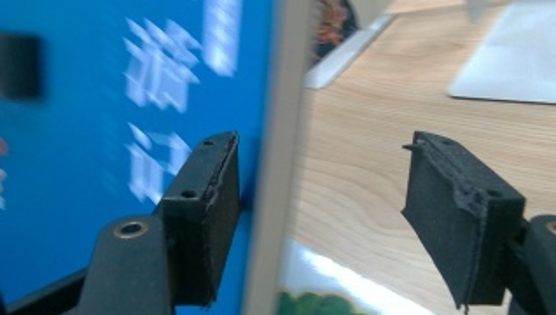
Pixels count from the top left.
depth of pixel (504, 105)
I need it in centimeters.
24.2
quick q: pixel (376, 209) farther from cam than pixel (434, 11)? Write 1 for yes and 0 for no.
0
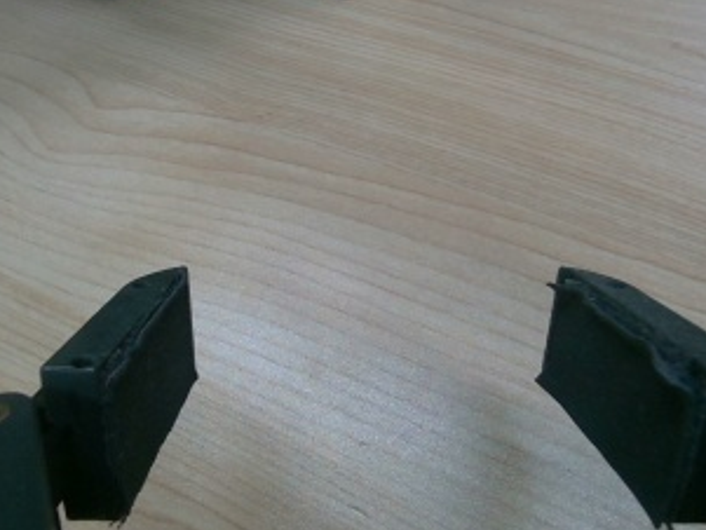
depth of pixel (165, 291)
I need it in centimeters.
8.2
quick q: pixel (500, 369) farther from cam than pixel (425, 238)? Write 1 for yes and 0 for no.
0
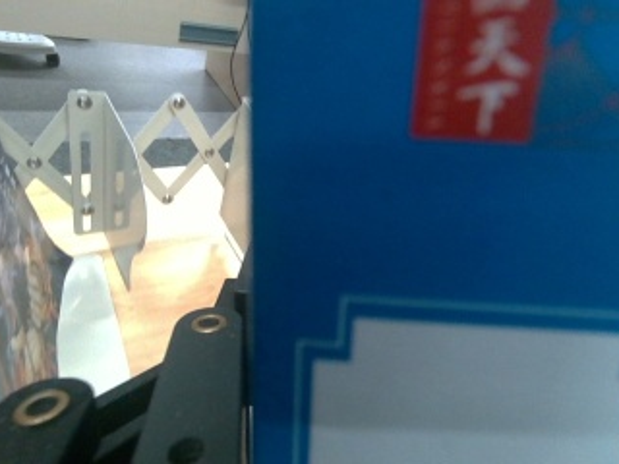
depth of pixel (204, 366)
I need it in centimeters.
7.3
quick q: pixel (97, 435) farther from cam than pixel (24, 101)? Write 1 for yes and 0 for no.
0
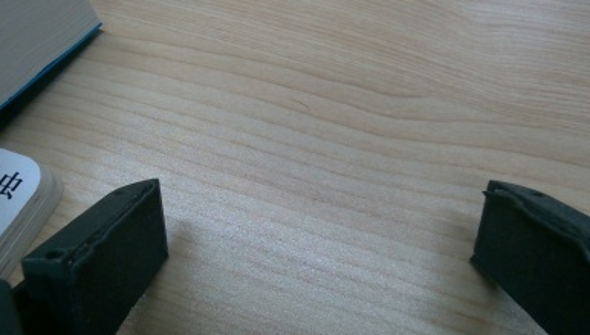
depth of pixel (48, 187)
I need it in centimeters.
9.8
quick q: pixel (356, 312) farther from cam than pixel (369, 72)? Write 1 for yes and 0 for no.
0
